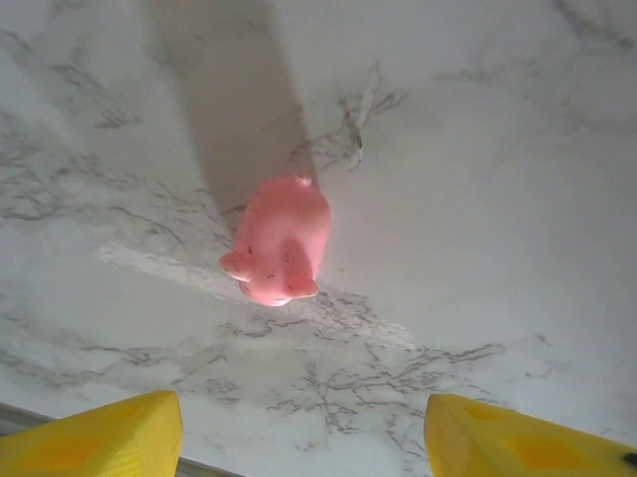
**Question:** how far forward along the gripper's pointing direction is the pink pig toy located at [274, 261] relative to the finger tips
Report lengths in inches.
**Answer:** 1.9 in or so.

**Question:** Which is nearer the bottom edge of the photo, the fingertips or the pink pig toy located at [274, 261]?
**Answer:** The fingertips are closer to the bottom edge than the pink pig toy located at [274, 261].

